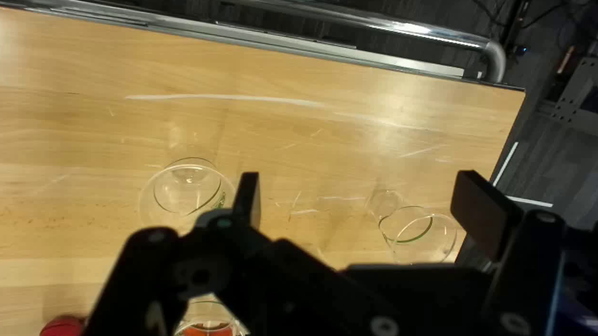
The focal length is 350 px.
- further back: point (487, 151) or point (251, 89): point (487, 151)
- viewer distance to the cup located at (183, 193): 454 millimeters
- lens-to-point (170, 243) distance: 104 millimeters
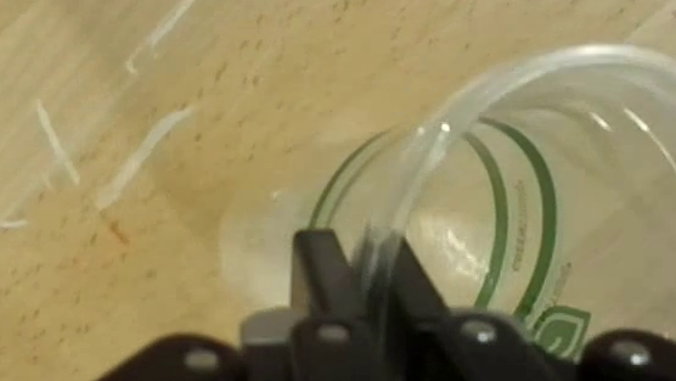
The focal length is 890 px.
- further back: point (58, 111) or point (670, 364): point (58, 111)
- viewer distance to point (322, 347): 127 millimeters
- lens-to-point (51, 55) distance: 262 millimeters
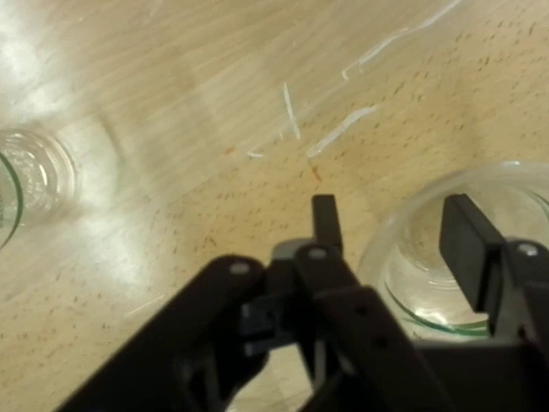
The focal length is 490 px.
- further back: point (145, 17) or point (231, 294): point (145, 17)
- viewer distance to point (200, 4): 242 millimeters
- lens-to-point (120, 25) distance: 250 millimeters
